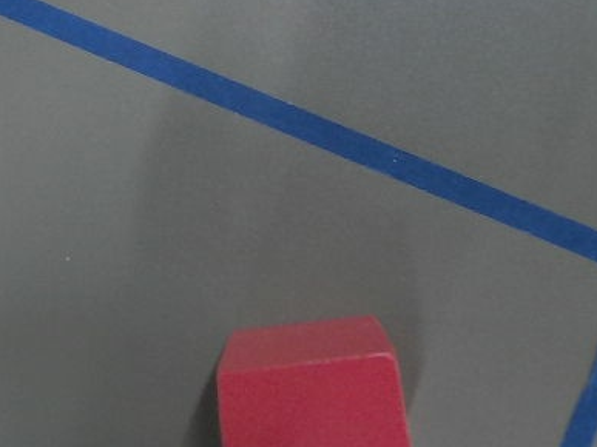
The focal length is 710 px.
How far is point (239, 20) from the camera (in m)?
0.247
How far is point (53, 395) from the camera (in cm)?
24.3
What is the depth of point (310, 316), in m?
0.244
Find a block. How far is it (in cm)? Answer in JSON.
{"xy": [315, 432], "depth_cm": 19.3}
